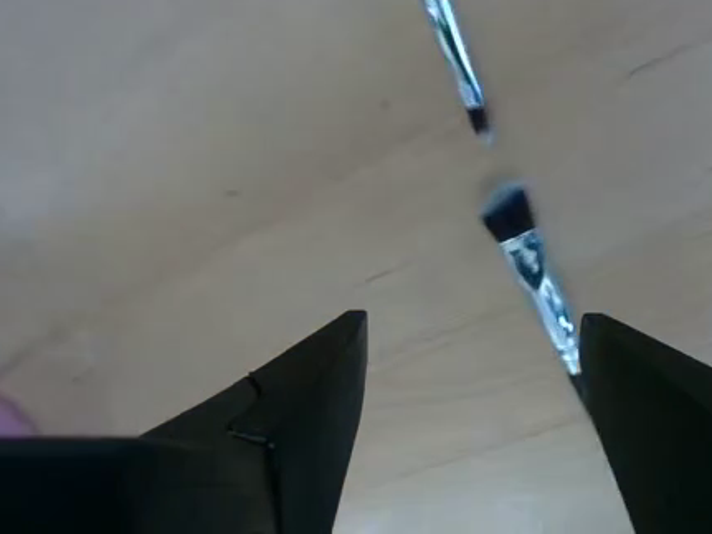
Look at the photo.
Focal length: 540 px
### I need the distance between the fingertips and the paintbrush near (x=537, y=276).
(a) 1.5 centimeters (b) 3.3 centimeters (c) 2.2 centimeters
b

